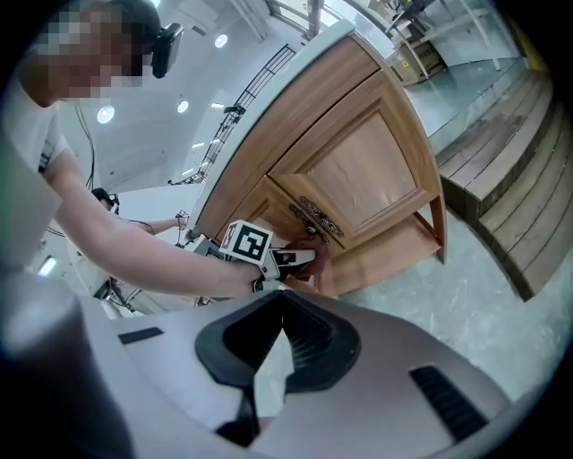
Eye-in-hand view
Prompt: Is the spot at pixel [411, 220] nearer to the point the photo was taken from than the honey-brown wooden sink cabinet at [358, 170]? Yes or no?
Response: No

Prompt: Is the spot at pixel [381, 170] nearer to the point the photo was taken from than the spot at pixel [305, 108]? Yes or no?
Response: No

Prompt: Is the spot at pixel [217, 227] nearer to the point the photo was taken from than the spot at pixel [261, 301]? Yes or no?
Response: No

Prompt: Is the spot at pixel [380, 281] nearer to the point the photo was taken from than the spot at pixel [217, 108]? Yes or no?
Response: Yes

